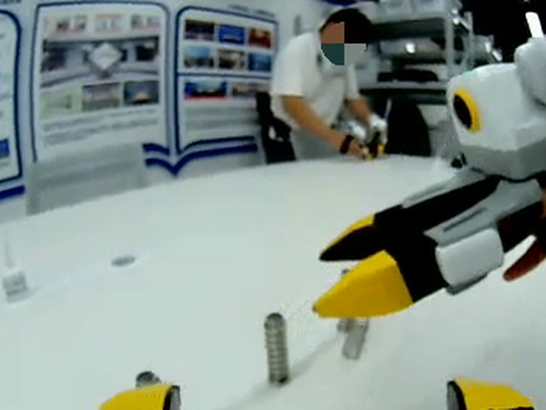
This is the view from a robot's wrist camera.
Prompt: Identify whichever of the spot at pixel (169, 123) and the spot at pixel (275, 350) lies farther from the camera.
Response: the spot at pixel (169, 123)

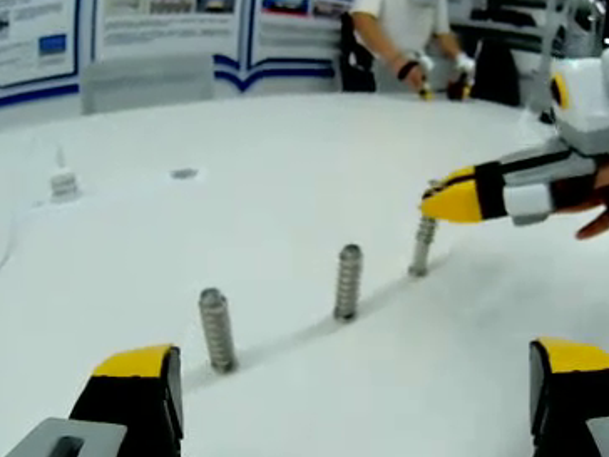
Prompt: Identify whichever of the spot at pixel (372, 230) and the spot at pixel (387, 22) lies farther from the camera.
Response: the spot at pixel (387, 22)

